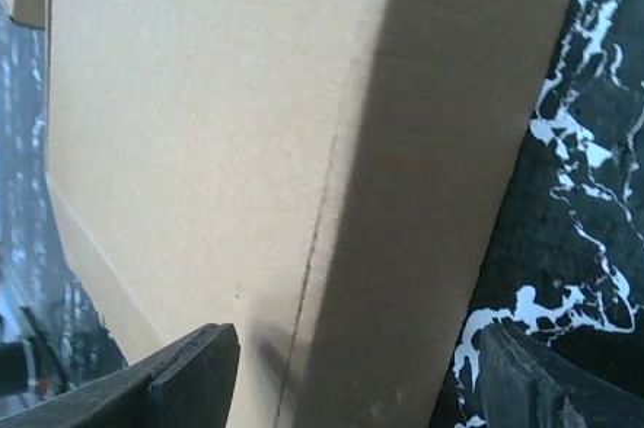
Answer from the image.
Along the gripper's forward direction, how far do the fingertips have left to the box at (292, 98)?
The box at (292, 98) is 3.5 cm ahead.

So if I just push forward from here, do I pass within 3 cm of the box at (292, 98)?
No.

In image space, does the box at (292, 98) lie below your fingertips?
No.

